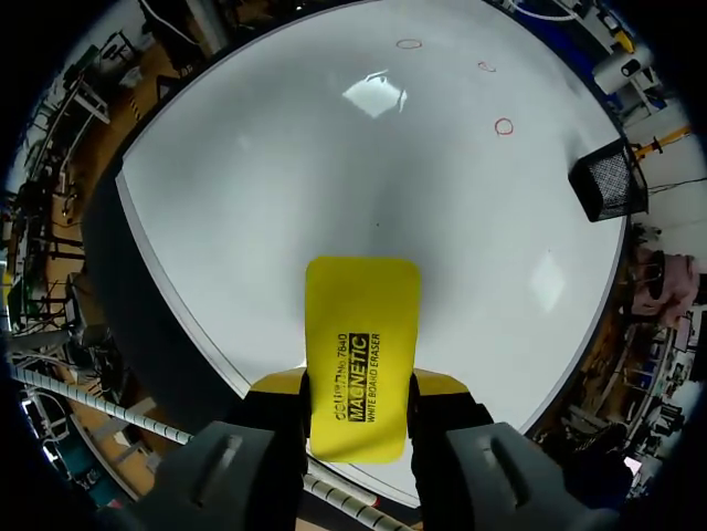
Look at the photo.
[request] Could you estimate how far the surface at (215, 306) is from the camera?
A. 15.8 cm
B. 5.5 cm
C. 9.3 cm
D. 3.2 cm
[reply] A. 15.8 cm
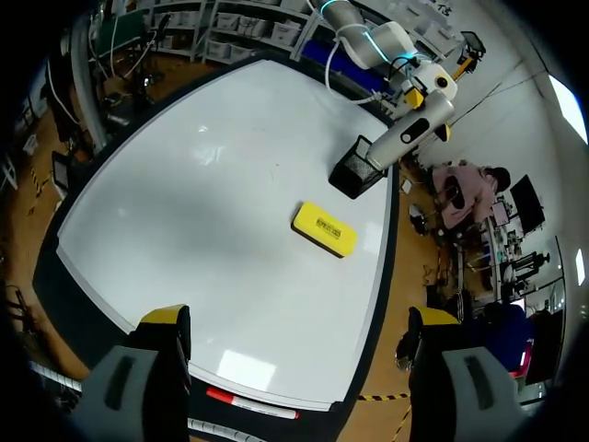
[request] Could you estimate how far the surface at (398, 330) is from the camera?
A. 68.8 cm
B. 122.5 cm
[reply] B. 122.5 cm
